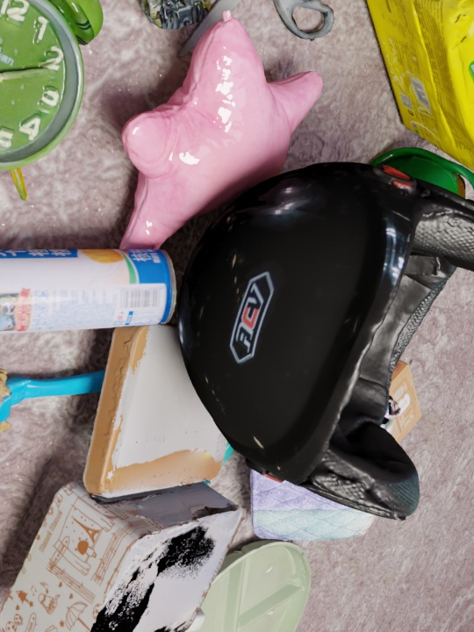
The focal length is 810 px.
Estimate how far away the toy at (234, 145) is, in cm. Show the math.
Endpoints: (264, 76), (119, 246)
True span ≈ 16.1 cm
Span in pixels = √((264 - 119)² + (246 - 76)²) = 223 px
Depth = focal length × true span / span in pixels = 810 × 16.1 / 223 = 58.5 cm
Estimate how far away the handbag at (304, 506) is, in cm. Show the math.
Endpoints: (251, 488), (403, 408)
True span ≈ 16.6 cm
Span in pixels = √((403 - 251)² + (488 - 408)²) = 172 px
Depth = focal length × true span / span in pixels = 810 × 16.6 / 172 = 78.2 cm
